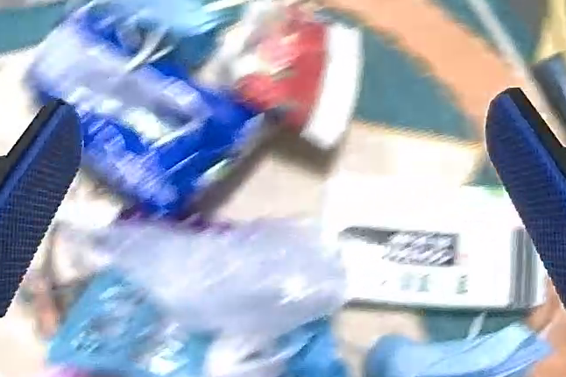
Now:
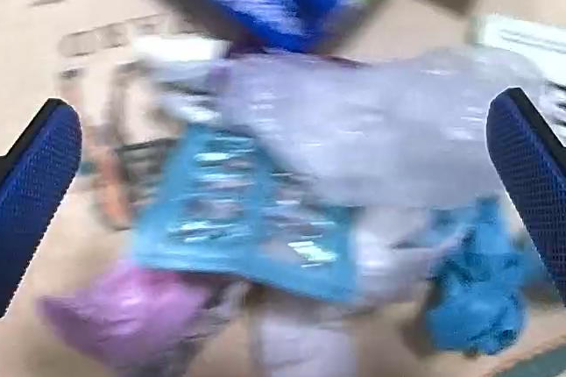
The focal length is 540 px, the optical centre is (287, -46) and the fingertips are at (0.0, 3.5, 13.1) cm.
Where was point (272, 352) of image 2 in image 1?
out of view
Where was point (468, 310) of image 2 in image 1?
out of view
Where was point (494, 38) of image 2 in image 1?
[343, 194]
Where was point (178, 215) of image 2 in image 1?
[84, 334]
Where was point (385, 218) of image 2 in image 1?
[233, 340]
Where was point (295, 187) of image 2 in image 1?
[162, 317]
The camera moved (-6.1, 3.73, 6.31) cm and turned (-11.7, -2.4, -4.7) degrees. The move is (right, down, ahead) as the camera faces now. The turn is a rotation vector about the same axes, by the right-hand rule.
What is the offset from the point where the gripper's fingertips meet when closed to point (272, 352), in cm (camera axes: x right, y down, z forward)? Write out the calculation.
Same point in image 1: out of view, so can't triangulate
Depth by eye ≈ 16.1 cm
Right of the camera ≈ -0.6 cm
Down from the camera ≈ 14.8 cm
From the fingertips = (right, down, depth) - fingertips = (-0.6, 14.8, 16.1) - (0.0, 3.5, 13.1) = (-0.6, 11.3, 3.0) cm
Between the fingers? no
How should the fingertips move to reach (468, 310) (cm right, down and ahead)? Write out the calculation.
Same point in image 1: out of view, so can't triangulate
Depth by eye ≈ 15.0 cm
Right of the camera ≈ 6.3 cm
Down from the camera ≈ 12.4 cm
From the fingertips = (right, down, depth) - fingertips = (6.3, 12.4, 15.0) - (0.0, 3.5, 13.1) = (6.3, 8.9, 1.9) cm
Between the fingers? no
